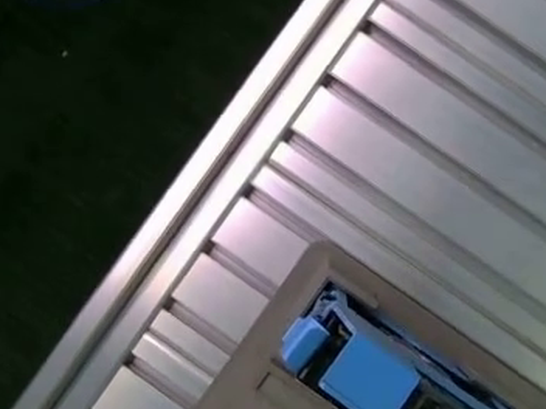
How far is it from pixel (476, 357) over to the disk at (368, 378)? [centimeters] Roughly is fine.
Roughly 17 cm.
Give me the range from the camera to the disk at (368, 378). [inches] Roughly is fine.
Roughly 8 in.
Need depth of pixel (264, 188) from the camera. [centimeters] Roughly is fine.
Roughly 36 cm.
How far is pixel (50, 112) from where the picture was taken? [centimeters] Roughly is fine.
Roughly 122 cm.
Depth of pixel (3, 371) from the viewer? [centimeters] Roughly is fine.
Roughly 120 cm.
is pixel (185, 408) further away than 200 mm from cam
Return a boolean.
True
